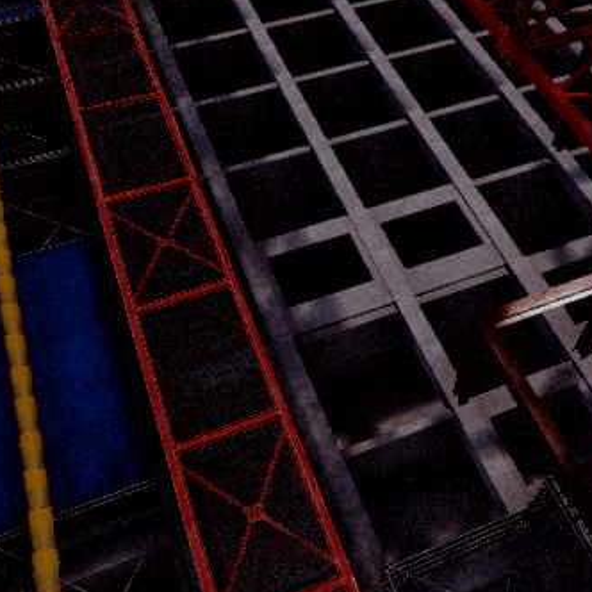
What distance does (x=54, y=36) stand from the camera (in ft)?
74.1

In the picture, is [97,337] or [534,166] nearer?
[97,337]

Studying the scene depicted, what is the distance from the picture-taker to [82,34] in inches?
890

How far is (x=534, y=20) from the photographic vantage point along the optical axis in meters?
26.8

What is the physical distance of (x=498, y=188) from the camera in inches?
841

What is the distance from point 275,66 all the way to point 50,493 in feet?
62.4

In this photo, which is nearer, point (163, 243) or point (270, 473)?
point (270, 473)

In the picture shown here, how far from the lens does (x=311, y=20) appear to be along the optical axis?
28.3m

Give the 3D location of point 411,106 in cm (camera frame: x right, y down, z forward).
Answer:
(466, -708, 2346)

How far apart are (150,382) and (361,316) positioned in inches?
277

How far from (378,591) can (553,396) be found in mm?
8668

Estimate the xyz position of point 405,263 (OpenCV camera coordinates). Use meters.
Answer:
(4.48, -1.16, 22.93)

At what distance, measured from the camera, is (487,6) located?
10.8 m

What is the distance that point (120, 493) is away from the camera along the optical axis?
13.4 meters

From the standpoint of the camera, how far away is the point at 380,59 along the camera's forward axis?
25.4 metres

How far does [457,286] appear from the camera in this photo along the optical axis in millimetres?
18285

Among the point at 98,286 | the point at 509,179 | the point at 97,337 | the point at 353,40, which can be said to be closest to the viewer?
the point at 97,337

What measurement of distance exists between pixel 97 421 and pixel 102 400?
1.92ft

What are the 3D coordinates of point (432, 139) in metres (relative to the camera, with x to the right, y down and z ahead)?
(5.24, -5.58, 22.17)

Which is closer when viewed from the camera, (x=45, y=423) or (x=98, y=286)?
(x=45, y=423)

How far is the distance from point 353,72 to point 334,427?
1503 centimetres

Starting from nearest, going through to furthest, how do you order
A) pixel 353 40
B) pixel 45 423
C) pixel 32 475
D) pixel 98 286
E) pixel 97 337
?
pixel 32 475, pixel 45 423, pixel 97 337, pixel 98 286, pixel 353 40

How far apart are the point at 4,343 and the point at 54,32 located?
39.3 ft
